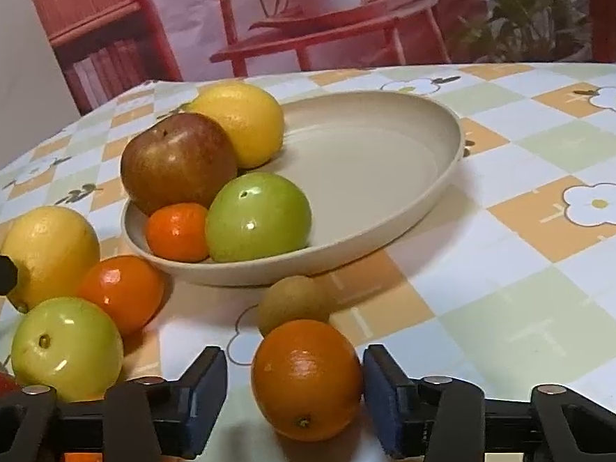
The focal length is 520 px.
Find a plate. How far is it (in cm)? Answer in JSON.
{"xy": [371, 158], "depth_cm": 30.8}
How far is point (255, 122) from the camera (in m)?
0.320
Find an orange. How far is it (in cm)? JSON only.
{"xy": [304, 378], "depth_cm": 13.2}
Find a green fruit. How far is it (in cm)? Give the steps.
Pixel: (258, 217)
Edge pixels: (206, 224), (309, 205)
Apparent size = sqrt((309 - 206)^2 + (224 - 205)^2) = 105 px
Actual size: about 4.6 cm
Depth = focal length * actual size / apparent size = 520 * 4.6 / 105 = 22.8 cm
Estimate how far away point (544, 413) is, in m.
0.080
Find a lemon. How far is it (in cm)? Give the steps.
Pixel: (247, 111)
Edge pixels: (212, 85), (277, 153)
Apparent size = sqrt((277 - 212)^2 + (153 - 85)^2) = 94 px
Actual size: about 6.1 cm
Depth = focal length * actual size / apparent size = 520 * 6.1 / 94 = 33.7 cm
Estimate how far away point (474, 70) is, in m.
0.422
